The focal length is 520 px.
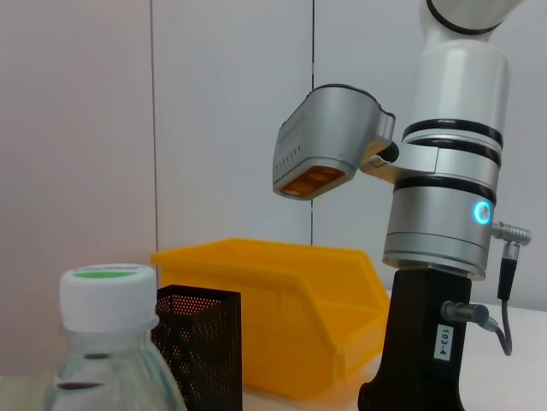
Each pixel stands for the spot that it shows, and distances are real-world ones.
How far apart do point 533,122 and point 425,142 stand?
0.543m

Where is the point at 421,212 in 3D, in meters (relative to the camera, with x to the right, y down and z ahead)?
(0.090, 0.003, 0.306)

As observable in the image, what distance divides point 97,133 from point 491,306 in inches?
23.75

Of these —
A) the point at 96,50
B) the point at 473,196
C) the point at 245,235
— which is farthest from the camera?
the point at 245,235

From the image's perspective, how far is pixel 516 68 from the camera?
770 mm

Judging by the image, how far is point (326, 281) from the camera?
56.8 centimetres

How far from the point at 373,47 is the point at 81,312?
0.782 m

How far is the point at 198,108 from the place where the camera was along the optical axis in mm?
658

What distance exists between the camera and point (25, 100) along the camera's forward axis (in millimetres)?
460

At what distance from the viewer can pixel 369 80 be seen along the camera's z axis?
2.836 ft

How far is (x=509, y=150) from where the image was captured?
0.786 meters

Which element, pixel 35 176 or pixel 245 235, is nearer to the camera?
pixel 35 176

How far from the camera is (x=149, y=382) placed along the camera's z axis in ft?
0.609

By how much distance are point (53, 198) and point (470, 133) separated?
0.368m

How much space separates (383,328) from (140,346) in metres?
0.377

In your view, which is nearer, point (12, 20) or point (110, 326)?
point (110, 326)

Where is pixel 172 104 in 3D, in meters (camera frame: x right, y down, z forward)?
(-0.113, -0.123, 0.616)

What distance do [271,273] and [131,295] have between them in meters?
0.289

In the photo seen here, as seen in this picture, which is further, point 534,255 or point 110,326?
point 534,255

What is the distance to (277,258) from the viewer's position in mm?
599

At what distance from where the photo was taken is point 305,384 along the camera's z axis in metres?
0.454

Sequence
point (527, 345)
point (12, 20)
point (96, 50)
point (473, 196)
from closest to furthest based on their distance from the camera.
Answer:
point (473, 196)
point (12, 20)
point (96, 50)
point (527, 345)

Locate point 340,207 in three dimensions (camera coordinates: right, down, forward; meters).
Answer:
(0.128, 0.000, 0.912)
